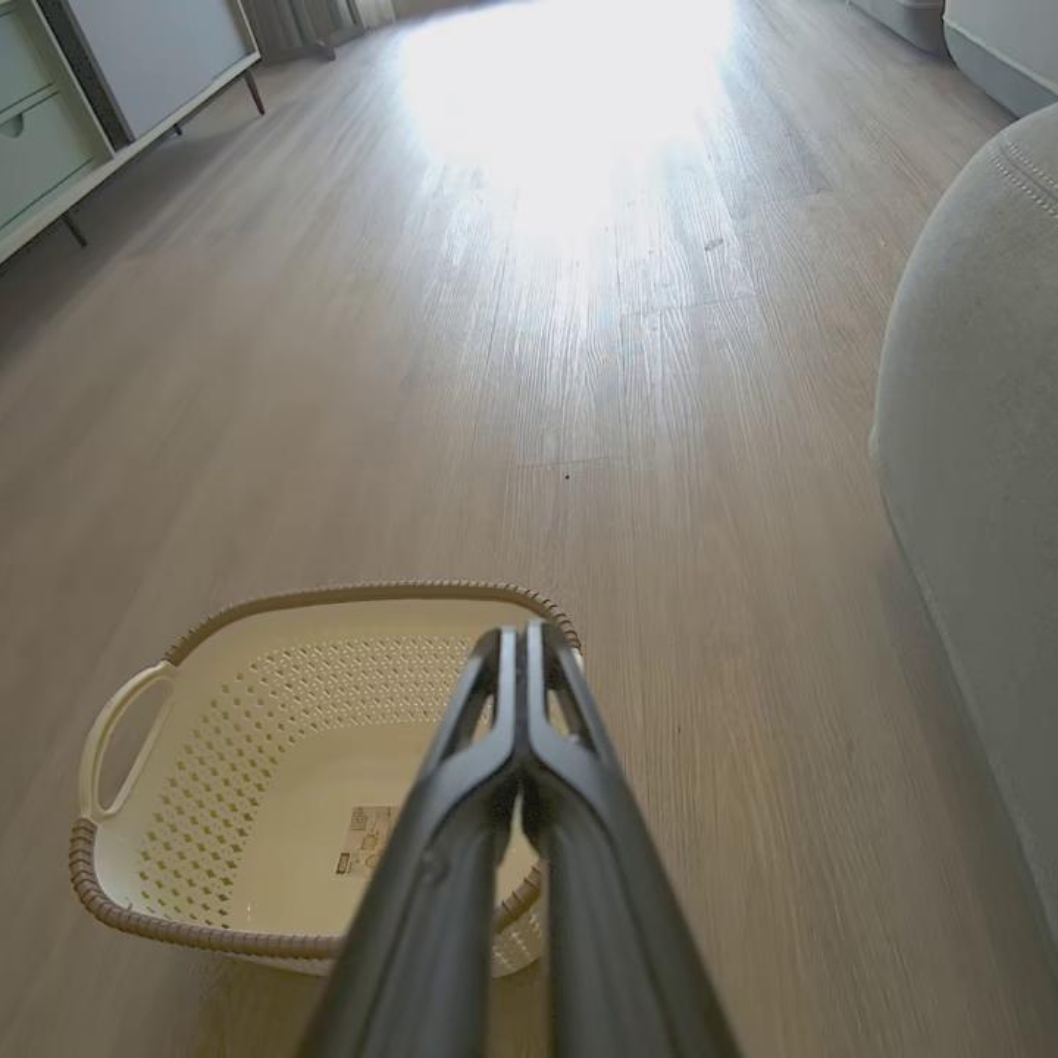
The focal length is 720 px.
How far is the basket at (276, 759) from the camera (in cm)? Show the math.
Physical size ≈ 24.9 cm
Edges: (140, 935), (414, 584)
Apparent size = sqrt((414 - 140)^2 + (935 - 584)^2) = 445 px
Distance = focal length * physical size / apparent size = 720 * 24.9 / 445 = 40.3 cm
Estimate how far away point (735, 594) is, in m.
0.617
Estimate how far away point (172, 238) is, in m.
1.630
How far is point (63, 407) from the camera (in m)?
1.139
